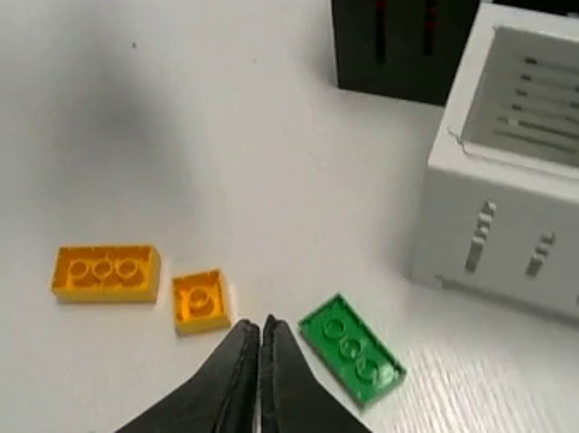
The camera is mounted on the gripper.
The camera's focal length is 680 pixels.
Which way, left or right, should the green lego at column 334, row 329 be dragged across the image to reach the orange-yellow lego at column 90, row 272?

left

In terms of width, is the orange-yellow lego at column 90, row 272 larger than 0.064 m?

no

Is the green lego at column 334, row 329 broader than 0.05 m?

no

